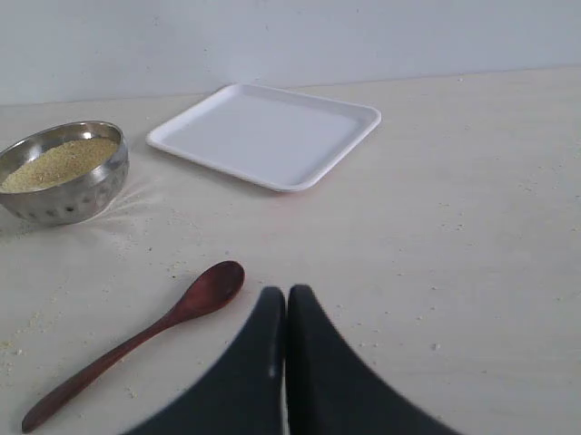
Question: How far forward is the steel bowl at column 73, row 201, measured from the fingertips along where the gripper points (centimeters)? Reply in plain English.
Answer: The along-axis distance from the fingertips to the steel bowl at column 73, row 201 works out to 29.8 cm.

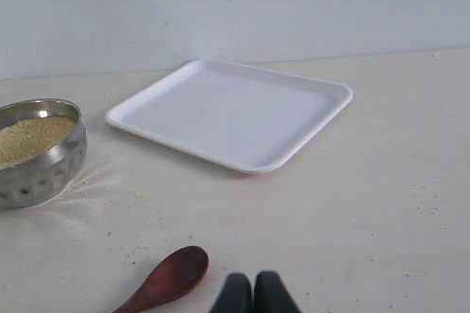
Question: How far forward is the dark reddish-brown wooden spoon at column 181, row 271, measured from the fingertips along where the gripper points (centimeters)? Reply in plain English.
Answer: The along-axis distance from the fingertips to the dark reddish-brown wooden spoon at column 181, row 271 works out to 21.5 cm.

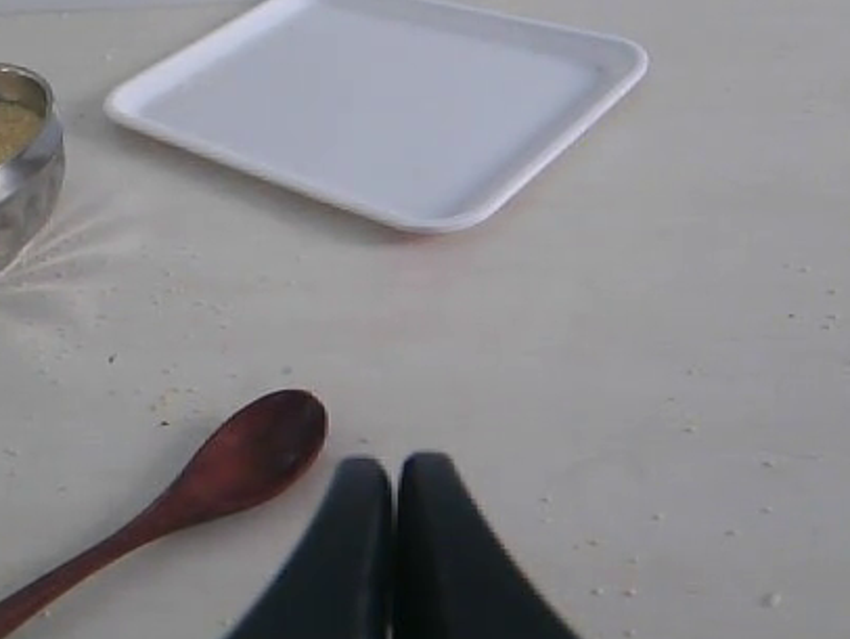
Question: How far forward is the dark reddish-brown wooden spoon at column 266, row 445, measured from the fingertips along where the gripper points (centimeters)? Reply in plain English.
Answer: The along-axis distance from the fingertips to the dark reddish-brown wooden spoon at column 266, row 445 works out to 21.6 cm.

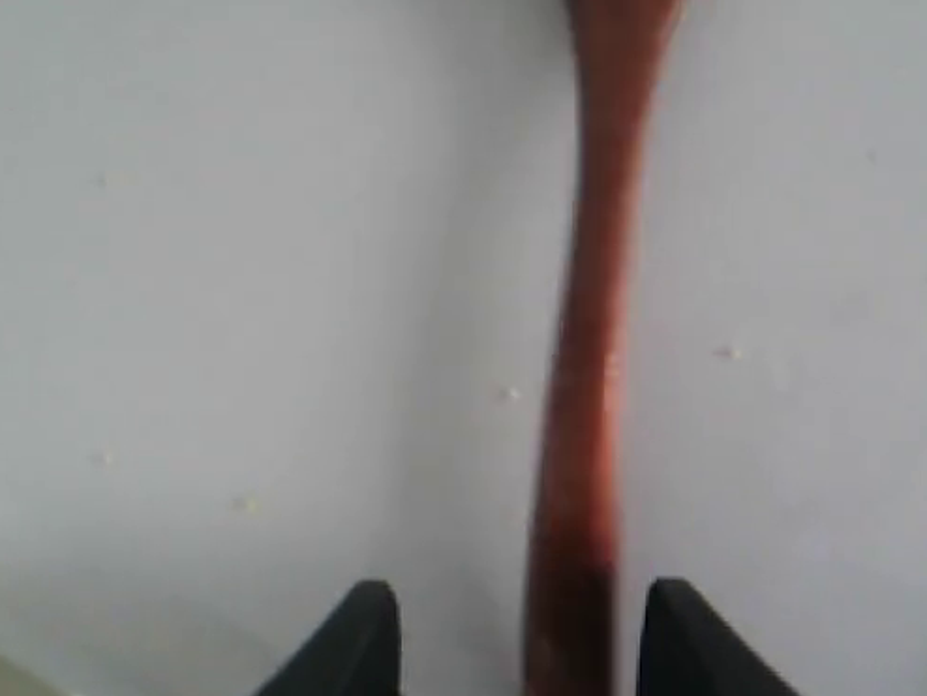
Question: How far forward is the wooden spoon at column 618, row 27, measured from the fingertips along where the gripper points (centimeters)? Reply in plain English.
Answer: The along-axis distance from the fingertips to the wooden spoon at column 618, row 27 works out to 4.2 cm.

